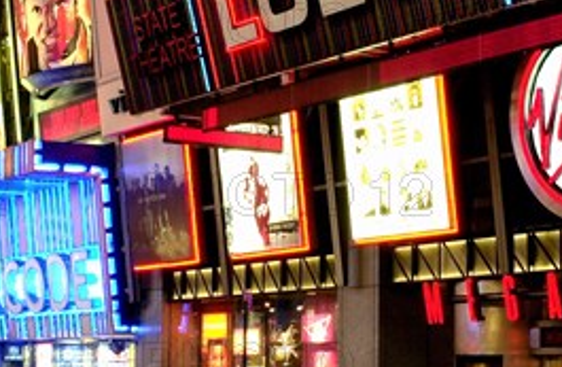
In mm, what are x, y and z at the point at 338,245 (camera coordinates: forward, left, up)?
(25301, -1017, -1092)

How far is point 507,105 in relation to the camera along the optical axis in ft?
73.1

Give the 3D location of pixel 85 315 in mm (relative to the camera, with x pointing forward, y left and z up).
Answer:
(32104, 4367, -2950)

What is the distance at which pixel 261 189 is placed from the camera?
2643 centimetres

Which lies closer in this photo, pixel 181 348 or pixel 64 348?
pixel 181 348

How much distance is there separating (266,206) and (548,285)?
21.9 feet

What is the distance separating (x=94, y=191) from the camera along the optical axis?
31552 mm

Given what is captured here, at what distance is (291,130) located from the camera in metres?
25.6

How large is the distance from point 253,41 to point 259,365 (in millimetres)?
10532

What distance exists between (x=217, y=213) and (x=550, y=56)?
9.29 metres

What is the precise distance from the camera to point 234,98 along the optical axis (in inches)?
887

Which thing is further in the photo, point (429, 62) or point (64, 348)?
point (64, 348)

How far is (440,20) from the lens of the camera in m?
17.4

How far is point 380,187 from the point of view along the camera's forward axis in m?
23.0

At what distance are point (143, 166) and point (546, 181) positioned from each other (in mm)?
11399

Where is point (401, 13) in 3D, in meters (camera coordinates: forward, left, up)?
(17.85, -1.51, 2.12)

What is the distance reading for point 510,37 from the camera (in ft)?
57.7

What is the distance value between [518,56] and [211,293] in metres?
10.6

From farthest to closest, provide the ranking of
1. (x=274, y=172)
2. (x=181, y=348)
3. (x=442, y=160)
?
1. (x=181, y=348)
2. (x=274, y=172)
3. (x=442, y=160)

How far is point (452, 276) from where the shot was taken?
2349 centimetres

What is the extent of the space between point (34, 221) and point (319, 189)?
35.1ft

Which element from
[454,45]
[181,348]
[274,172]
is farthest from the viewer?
[181,348]

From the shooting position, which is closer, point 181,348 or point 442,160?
point 442,160
